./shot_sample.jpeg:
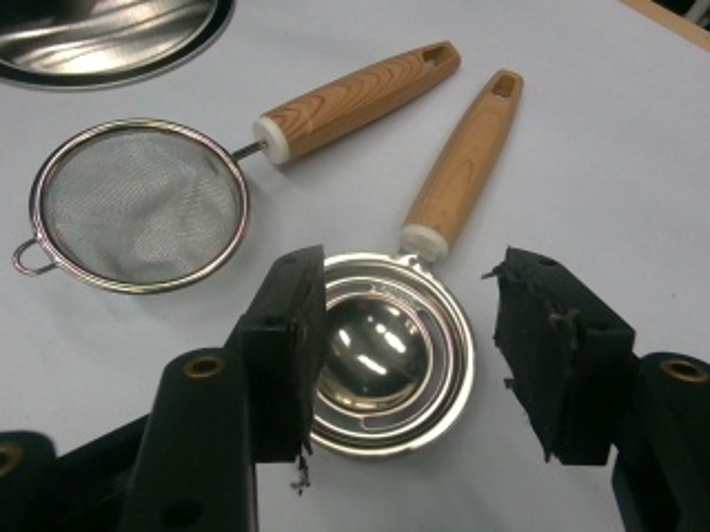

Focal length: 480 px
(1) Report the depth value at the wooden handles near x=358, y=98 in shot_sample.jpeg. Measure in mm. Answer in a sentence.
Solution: From the lens, the wooden handles near x=358, y=98 in shot_sample.jpeg is about 208 mm away.
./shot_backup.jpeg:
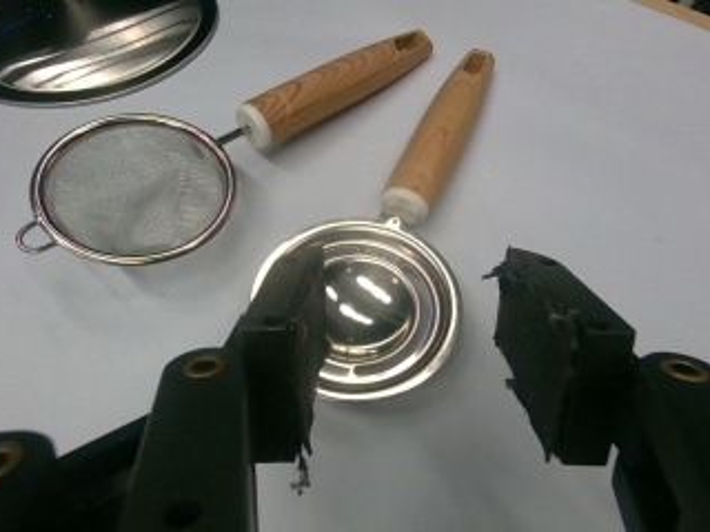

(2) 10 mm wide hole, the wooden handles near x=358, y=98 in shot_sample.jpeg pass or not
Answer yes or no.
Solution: no
